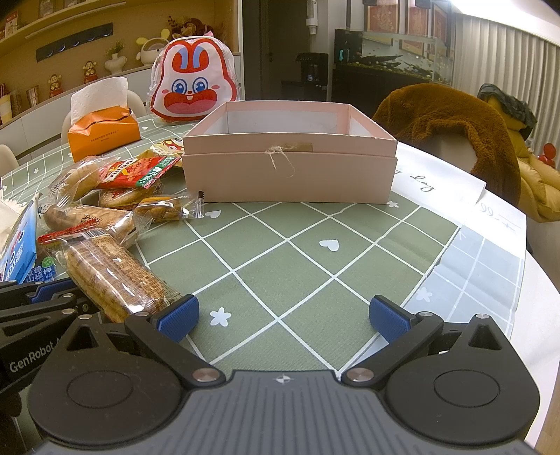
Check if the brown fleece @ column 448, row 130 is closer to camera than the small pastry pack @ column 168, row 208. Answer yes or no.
no
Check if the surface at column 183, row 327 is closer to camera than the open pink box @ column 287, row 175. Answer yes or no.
yes
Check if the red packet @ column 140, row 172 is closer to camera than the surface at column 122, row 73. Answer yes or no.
yes
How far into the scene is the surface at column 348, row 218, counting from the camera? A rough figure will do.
around 23 centimeters
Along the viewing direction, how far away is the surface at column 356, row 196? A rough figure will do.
around 25 centimeters
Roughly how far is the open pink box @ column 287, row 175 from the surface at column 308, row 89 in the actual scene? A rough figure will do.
around 233 centimeters
